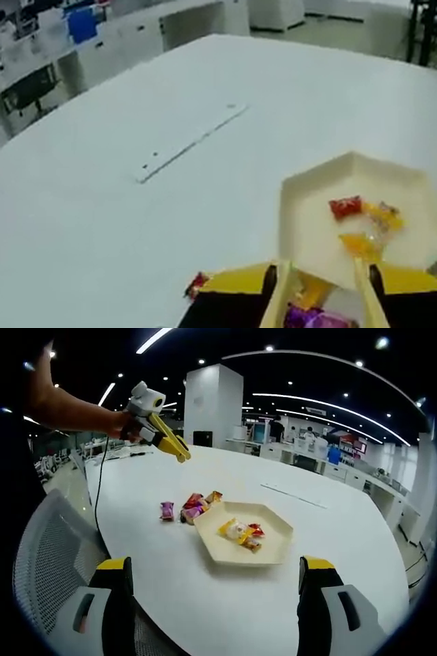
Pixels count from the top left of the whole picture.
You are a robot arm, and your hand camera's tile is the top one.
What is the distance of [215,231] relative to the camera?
0.366 m

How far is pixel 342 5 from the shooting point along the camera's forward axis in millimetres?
4021

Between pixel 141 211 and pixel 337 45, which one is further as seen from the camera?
pixel 337 45

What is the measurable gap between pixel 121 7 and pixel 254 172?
3818 millimetres

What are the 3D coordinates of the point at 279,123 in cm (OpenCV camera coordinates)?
(11.4, -7.6, 53.5)

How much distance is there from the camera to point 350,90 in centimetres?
59.3

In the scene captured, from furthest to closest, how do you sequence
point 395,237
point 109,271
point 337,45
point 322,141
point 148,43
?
point 337,45, point 148,43, point 322,141, point 109,271, point 395,237

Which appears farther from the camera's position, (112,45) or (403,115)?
(112,45)

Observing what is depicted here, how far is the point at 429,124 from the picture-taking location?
0.434 meters

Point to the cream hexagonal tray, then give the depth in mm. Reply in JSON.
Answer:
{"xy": [305, 218], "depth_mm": 342}

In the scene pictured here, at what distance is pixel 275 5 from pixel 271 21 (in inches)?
10.19

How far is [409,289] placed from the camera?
0.229 feet

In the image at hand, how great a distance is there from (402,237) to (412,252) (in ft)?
0.081

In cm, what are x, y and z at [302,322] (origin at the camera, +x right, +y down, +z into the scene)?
(6.5, 14.6, 22.9)

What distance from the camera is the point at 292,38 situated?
3.578m

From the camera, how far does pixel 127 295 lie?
12.36 inches

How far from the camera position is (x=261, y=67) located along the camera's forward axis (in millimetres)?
784

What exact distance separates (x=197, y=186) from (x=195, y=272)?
0.487 ft
